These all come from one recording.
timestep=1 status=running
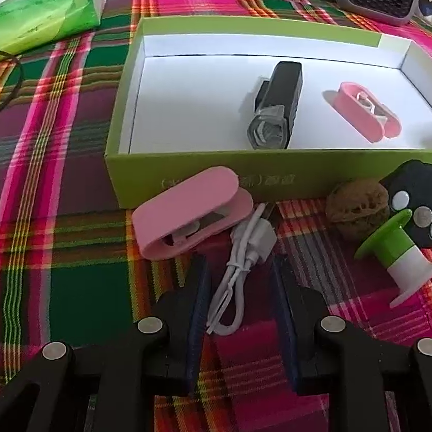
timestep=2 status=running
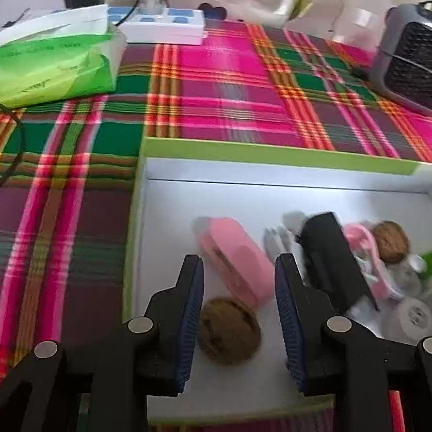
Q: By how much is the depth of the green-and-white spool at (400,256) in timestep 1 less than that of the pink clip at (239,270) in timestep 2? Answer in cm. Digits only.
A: 2.9
